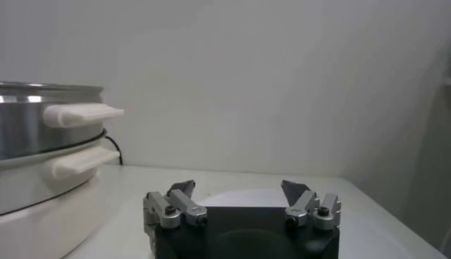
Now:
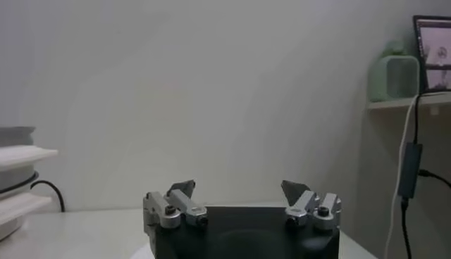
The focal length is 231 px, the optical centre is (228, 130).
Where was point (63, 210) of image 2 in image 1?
[121, 163]
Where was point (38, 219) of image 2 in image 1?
[102, 169]
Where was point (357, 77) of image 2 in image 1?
[438, 45]
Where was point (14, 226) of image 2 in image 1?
[90, 173]
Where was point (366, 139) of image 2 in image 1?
[436, 119]
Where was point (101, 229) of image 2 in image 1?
[154, 184]
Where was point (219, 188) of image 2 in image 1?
[263, 157]
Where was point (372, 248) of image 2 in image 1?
[421, 237]
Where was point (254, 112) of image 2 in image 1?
[307, 83]
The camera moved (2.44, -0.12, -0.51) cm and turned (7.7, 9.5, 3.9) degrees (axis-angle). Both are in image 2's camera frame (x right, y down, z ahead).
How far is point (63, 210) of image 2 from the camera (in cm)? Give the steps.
Same point in image 1: (121, 163)
Lens distortion: small
Without the rotation = (121, 163) rotated by (-7.7, -9.5, -3.9) degrees = (69, 210)
Disparity in x = 69 - 63 = 6 px, too small to triangulate
Estimated depth ≈ 58.5 cm
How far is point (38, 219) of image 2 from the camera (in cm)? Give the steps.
Same point in image 1: (102, 169)
Lens distortion: small
Without the rotation = (102, 169) rotated by (-7.7, -9.5, -3.9) degrees = (45, 220)
Disparity in x = 45 - 38 = 7 px, too small to triangulate
Estimated depth ≈ 54.4 cm
